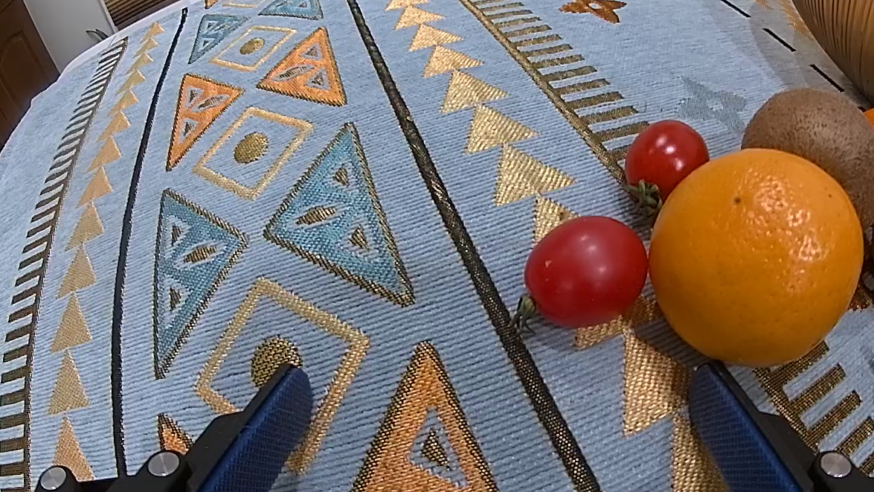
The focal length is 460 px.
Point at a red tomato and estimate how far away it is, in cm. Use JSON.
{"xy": [588, 269], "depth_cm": 10.8}
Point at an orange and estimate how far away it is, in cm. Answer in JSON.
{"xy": [757, 242], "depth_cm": 8.7}
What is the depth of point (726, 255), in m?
0.089
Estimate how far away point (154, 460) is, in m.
0.060
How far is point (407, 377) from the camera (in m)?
0.117
